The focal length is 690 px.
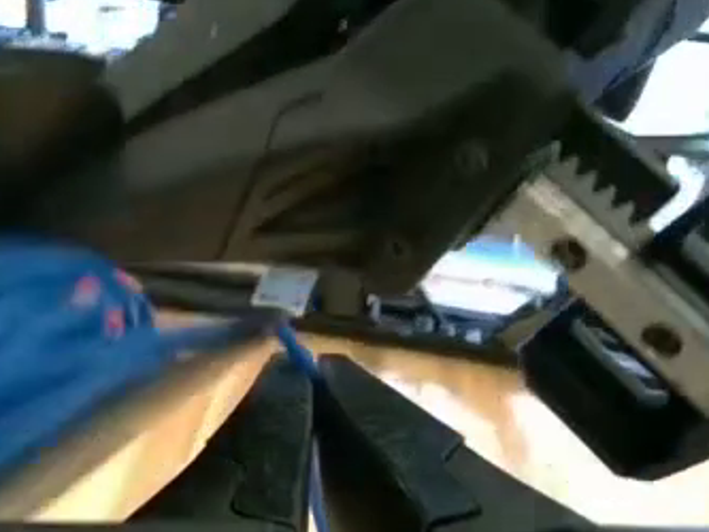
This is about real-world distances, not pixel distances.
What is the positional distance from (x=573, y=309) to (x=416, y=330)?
0.450 meters

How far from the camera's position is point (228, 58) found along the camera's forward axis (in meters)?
0.110

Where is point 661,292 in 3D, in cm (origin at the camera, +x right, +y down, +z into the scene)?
(5.2, 0.5, 12.9)

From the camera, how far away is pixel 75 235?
0.308ft

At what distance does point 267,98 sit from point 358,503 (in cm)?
6.4

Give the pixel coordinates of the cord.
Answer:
(318, 511)

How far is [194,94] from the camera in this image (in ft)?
0.351

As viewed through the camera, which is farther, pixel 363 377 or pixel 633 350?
pixel 633 350

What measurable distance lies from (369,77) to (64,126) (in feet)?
0.166

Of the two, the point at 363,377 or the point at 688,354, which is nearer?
the point at 363,377

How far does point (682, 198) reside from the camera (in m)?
0.125

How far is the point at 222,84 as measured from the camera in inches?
4.36

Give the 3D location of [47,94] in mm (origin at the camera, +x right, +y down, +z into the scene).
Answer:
(-39, -22, 84)

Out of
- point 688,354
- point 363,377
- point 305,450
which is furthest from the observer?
point 688,354

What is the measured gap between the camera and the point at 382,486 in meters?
0.068

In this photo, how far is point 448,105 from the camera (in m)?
0.117

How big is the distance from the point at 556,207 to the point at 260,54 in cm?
6.0

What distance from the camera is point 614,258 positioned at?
131 millimetres
